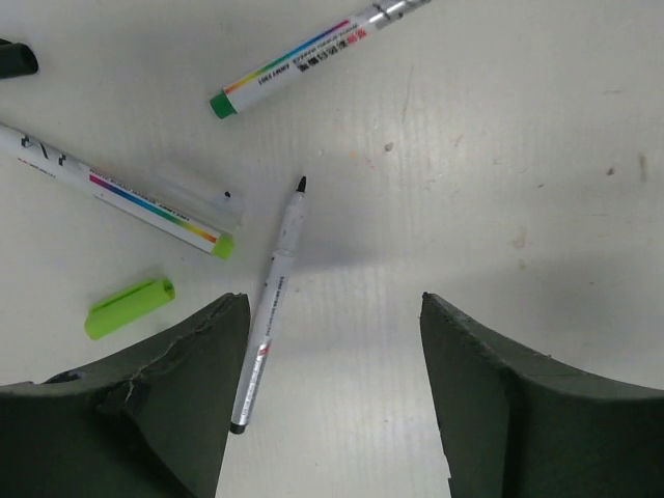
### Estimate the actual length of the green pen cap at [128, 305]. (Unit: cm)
About 4.3 cm, I think.

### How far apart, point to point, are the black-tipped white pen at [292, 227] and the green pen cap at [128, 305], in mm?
Roughly 82 mm.

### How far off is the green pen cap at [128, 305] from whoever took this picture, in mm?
That's 183 mm.

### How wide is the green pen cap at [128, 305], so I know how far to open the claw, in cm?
Something like 1.6 cm.

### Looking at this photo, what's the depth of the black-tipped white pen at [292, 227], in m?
Depth: 0.187 m.

